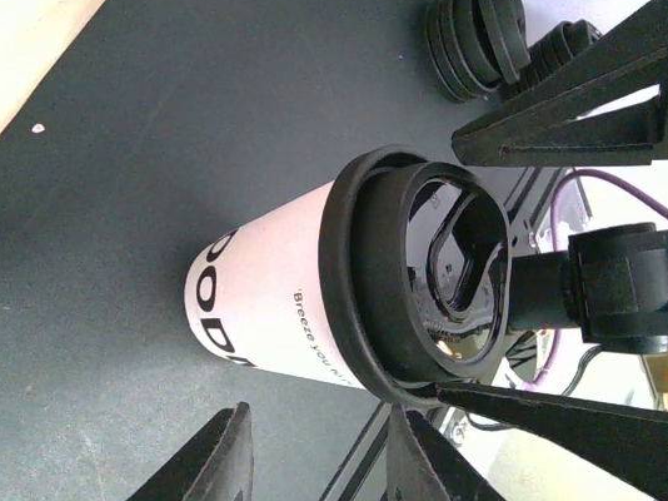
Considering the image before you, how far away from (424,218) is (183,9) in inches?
6.95

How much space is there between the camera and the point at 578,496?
0.511 metres

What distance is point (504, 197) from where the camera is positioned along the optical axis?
481 millimetres

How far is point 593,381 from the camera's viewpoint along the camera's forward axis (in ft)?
1.944

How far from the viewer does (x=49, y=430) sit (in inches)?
6.86

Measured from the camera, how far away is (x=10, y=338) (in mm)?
170

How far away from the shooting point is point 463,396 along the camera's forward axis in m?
0.132

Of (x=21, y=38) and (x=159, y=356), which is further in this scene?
(x=159, y=356)

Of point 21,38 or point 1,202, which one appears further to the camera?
point 1,202

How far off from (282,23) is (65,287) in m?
0.199

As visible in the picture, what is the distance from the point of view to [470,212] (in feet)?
0.578

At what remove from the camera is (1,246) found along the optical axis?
17.3 cm

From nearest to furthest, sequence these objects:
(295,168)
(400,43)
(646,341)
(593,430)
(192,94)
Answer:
(593,430)
(192,94)
(295,168)
(646,341)
(400,43)

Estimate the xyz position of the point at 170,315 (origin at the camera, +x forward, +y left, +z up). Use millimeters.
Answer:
(216, 73, -29)

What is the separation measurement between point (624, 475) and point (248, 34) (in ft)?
0.864

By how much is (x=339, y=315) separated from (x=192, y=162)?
13.5 cm

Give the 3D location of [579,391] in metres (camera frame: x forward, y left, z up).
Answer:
(0.558, -0.279, -0.160)

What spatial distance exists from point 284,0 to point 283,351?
0.227 m

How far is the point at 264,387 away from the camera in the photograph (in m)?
0.246

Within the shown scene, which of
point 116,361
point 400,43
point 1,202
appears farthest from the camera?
point 400,43

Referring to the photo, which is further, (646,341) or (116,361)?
(646,341)

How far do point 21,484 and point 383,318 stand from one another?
14.1 centimetres

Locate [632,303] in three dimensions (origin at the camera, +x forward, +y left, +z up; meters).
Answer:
(0.322, -0.194, -0.035)
